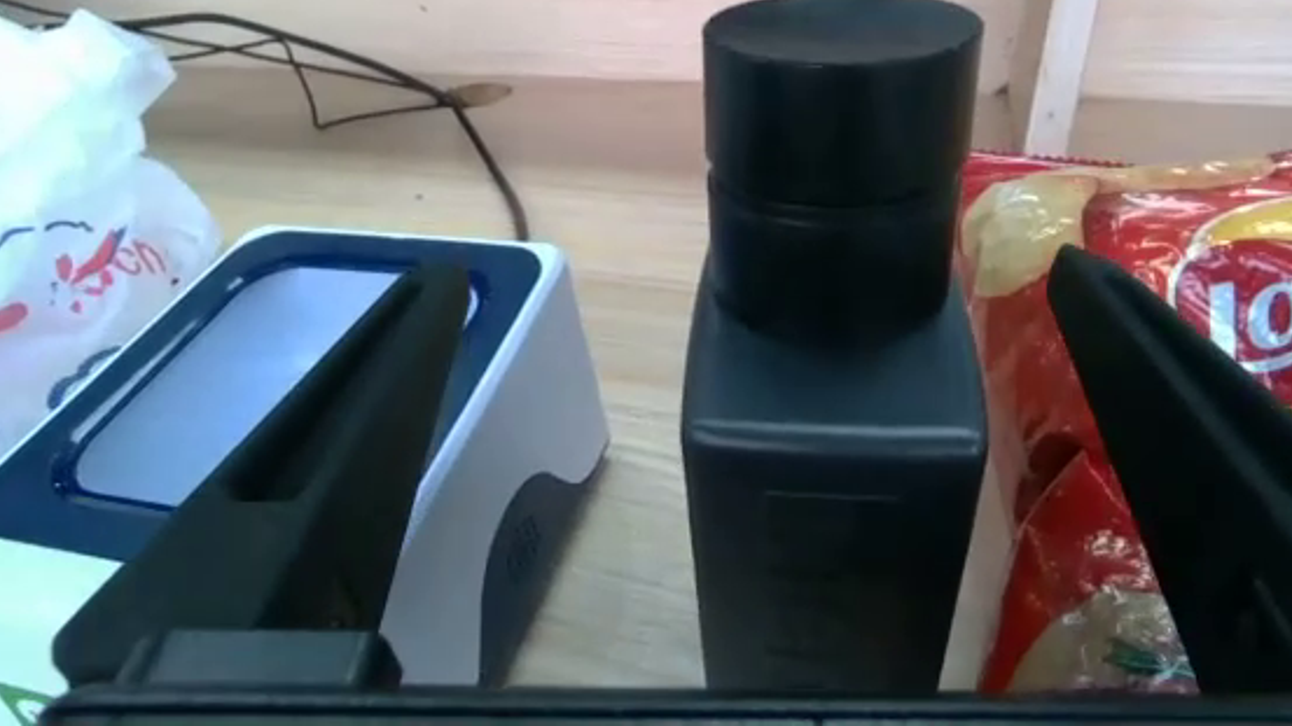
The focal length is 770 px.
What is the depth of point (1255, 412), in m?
0.085
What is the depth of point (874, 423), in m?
0.081
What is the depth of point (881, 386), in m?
0.084
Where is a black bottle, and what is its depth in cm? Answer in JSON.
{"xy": [832, 433], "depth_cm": 8.0}
